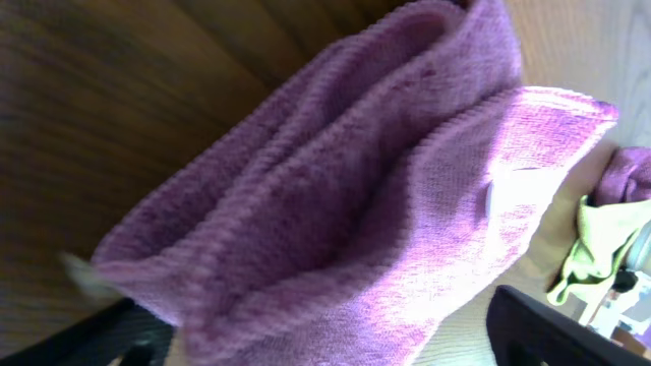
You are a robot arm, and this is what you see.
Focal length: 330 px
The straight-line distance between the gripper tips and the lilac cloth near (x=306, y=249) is 0.9 inches.
